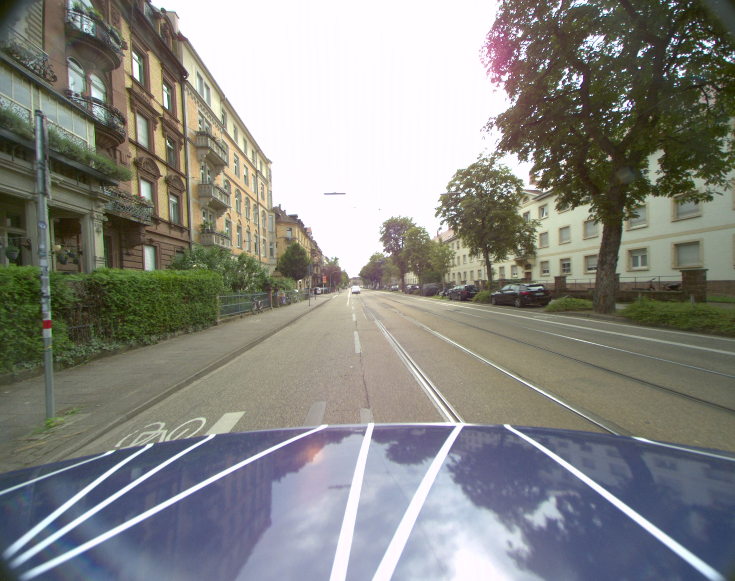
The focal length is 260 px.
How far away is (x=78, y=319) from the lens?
18.6 feet

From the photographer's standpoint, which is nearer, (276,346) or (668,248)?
(276,346)

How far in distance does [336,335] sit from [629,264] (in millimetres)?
23052

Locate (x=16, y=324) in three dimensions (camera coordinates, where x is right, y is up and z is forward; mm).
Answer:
(-5670, -554, 4375)

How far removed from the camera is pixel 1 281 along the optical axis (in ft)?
14.2

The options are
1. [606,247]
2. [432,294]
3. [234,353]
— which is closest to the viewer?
[234,353]

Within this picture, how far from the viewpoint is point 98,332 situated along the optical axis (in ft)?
19.9

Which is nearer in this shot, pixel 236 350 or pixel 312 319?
pixel 236 350

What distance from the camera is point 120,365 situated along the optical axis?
5.98m

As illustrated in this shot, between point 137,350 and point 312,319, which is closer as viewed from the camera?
point 137,350

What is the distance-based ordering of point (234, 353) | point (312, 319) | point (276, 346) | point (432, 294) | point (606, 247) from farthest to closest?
1. point (432, 294)
2. point (312, 319)
3. point (606, 247)
4. point (276, 346)
5. point (234, 353)

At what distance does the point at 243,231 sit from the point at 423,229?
82.6 ft

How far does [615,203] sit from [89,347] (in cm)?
1629

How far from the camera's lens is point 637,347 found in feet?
20.0

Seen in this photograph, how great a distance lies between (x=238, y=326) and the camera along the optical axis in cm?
1141

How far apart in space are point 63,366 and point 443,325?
9.98m

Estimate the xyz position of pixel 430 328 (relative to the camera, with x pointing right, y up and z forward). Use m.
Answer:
(2.37, -1.40, 9.78)

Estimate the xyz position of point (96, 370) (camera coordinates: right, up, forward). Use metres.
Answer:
(-5.69, -1.67, 5.64)

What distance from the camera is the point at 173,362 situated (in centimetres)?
613

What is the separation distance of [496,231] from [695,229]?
428 inches

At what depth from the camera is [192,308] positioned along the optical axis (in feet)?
30.3

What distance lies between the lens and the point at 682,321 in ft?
25.0

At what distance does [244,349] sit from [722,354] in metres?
11.1
